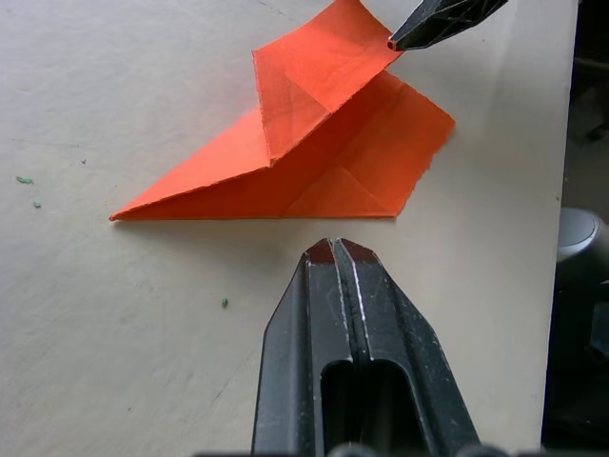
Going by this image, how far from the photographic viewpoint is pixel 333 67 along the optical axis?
5.68 inches

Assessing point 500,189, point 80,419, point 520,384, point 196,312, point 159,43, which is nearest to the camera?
point 80,419

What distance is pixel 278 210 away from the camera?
13.8cm

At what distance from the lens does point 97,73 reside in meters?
0.14

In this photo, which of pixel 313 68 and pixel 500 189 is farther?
pixel 500 189

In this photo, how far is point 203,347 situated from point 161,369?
0.50 inches

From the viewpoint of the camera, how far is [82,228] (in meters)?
0.11

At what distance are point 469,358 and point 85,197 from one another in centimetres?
14.2

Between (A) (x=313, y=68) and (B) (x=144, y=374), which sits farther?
(A) (x=313, y=68)

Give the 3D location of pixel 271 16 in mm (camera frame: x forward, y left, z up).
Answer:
(190, 17, 107)

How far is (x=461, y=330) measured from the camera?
0.14 metres

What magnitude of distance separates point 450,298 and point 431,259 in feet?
0.06

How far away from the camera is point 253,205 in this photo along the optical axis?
0.14m

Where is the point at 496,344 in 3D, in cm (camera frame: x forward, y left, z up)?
(14.2, -7.3, -4.5)

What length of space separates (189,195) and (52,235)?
0.136ft

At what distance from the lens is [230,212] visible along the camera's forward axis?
0.13m

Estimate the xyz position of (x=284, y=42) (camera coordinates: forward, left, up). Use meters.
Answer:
(0.140, 0.008, 0.069)

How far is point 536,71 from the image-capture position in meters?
0.24

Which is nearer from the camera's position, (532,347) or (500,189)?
(532,347)

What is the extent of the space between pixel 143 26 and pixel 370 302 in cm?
15.8

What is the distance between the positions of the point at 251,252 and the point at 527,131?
0.18 m

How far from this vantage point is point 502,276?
0.16 metres

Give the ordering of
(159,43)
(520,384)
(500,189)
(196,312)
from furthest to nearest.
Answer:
(500,189)
(159,43)
(520,384)
(196,312)
